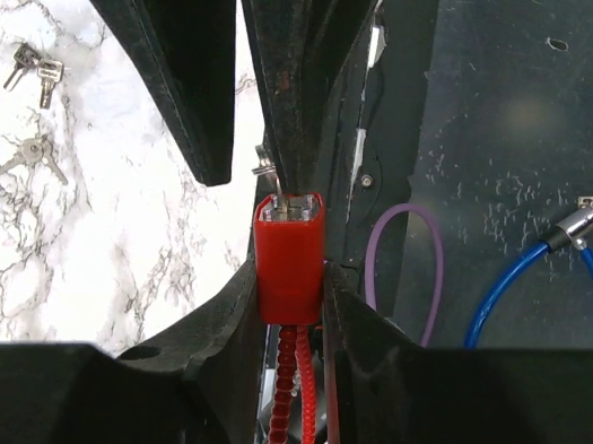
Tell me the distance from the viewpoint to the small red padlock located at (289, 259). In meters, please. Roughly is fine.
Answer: 0.12
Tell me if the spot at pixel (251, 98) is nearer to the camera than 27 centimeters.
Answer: no
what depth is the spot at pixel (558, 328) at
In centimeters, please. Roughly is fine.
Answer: 48
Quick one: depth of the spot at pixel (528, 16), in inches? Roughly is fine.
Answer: 17
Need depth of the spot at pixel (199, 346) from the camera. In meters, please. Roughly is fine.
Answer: 0.08
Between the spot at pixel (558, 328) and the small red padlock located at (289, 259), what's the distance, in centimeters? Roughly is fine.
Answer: 48
